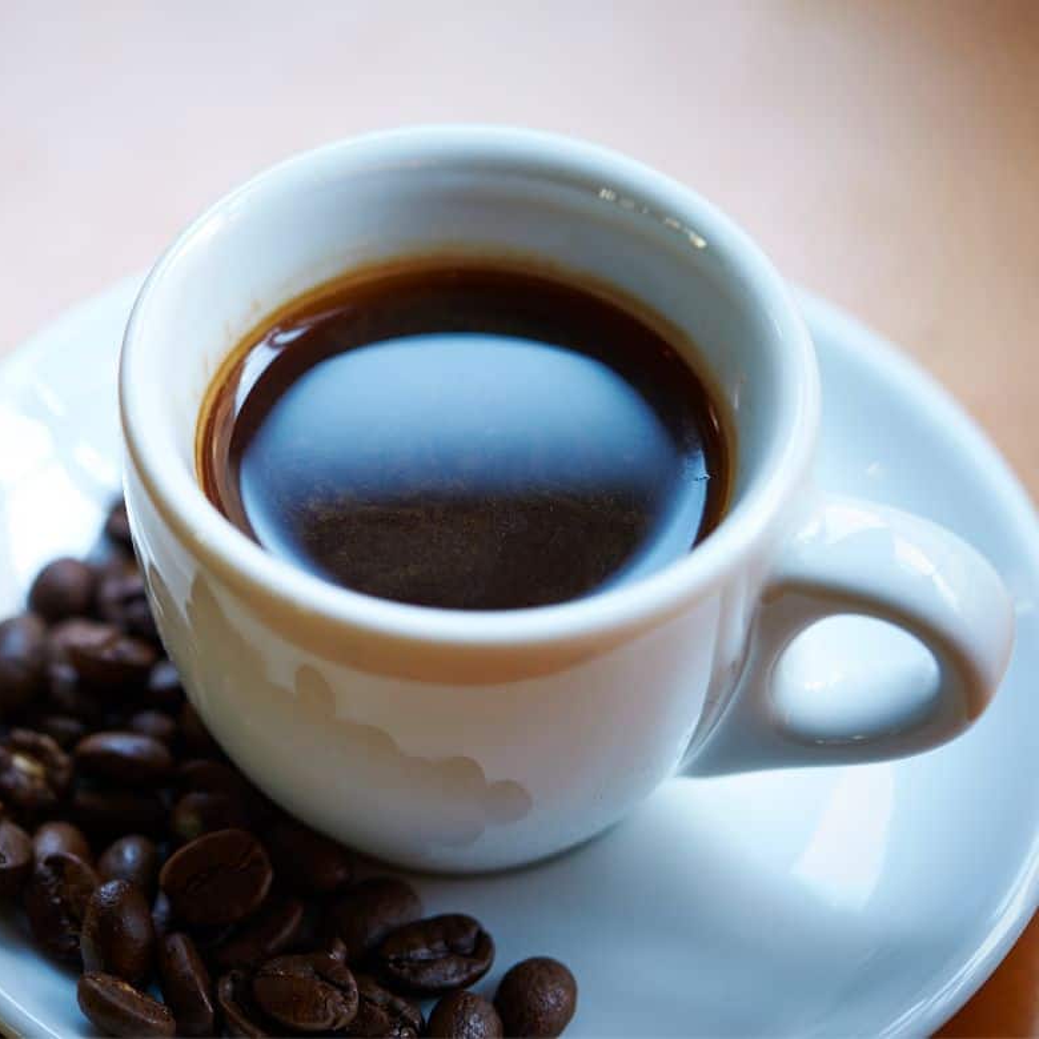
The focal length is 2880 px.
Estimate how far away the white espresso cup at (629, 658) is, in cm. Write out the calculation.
Edge pixels: (146, 597), (1012, 597)
True size ~ 8.0 cm
Apparent size = 1012 - 146 = 866 px
Distance from the camera = focal length * true size / apparent size = 2880 * 8.0 / 866 = 26.6 cm
